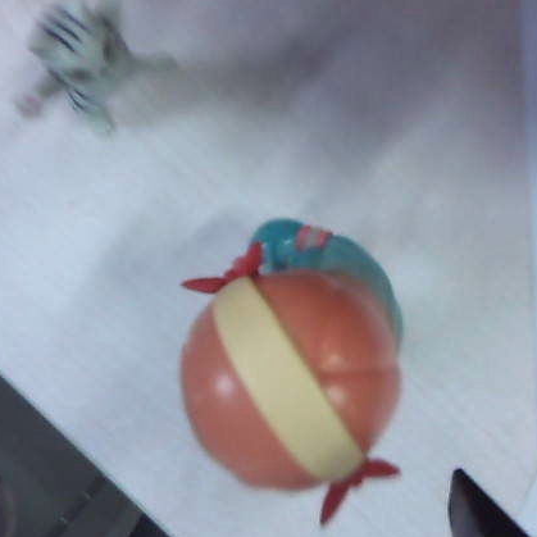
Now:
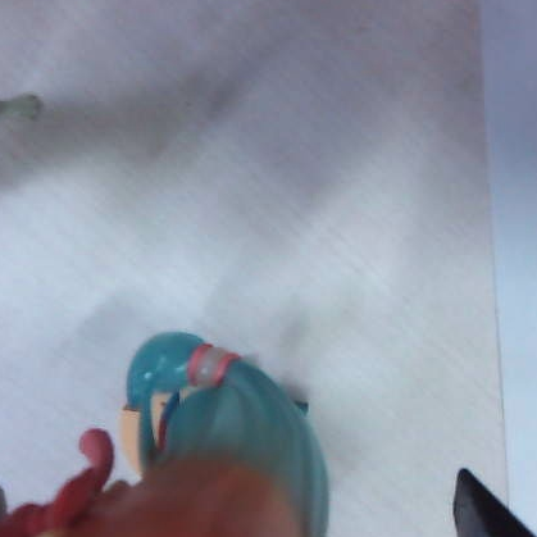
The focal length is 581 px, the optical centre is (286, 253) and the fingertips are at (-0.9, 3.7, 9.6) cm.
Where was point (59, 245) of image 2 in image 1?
[182, 170]
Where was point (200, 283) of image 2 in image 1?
[291, 202]
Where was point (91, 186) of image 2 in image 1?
[210, 125]
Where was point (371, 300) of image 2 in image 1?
[428, 221]
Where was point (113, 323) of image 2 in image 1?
[221, 231]
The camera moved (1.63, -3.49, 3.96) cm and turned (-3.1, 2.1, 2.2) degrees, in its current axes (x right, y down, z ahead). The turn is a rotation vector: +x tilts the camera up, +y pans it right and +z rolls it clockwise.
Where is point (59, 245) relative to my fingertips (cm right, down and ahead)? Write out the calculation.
Same point in image 1: (182, 170)
Lens distortion: small
Corrected for the turn = (182, 170) rotated by (3.1, -2.1, -2.2) degrees = (155, 141)
Disparity in y = 141 - 245 = -104 px
Pixels from centre = 141 - 253 = -112 px
Depth = (focal length · move down - pixels from centre · move ahead) / disparity = (581 · (-3.49) - (-112) · 3.96) / (-104) = (-2027.69 - (-443.52)) / (-104) = -1584.17 / (-104) = 15.2 cm
Right of the camera = (x - centre x) · depth / focal length = (59 - 286) · 15.2 / 581 = -5.9 cm
Down from the camera = (y - centre y) · depth / focal length = (245 - 253) · 15.2 / 581 = -0.2 cm
From the fingertips = (right, down, depth) - fingertips = (-5.9, -0.2, 15.2) - (-0.9, 3.7, 9.6) = (-5.0, -3.9, 5.6) cm
Between the fingers? no
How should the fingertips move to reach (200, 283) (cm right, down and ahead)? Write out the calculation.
Same point in image 1: (291, 202)
Lens distortion: small
Corrected for the turn = (291, 202) rotated by (3.1, -2.1, -2.2) degrees = (267, 170)
Disparity in y = 170 - 283 = -113 px
Pixels from centre = 170 - 253 = -83 px
Depth = (focal length · move down - pixels from centre · move ahead) / disparity = (581 · (-3.49) - (-83) · 3.96) / (-113) = (-2027.69 - (-328.68)) / (-113) = -1699.01 / (-113) = 15.0 cm
Right of the camera = (x - centre x) · depth / focal length = (200 - 286) · 15.0 / 581 = -2.2 cm
Down from the camera = (y - centre y) · depth / focal length = (283 - 253) · 15.0 / 581 = 0.8 cm
From the fingertips = (right, down, depth) - fingertips = (-2.2, 0.8, 15.0) - (-0.9, 3.7, 9.6) = (-1.3, -2.9, 5.4) cm
Between the fingers? no
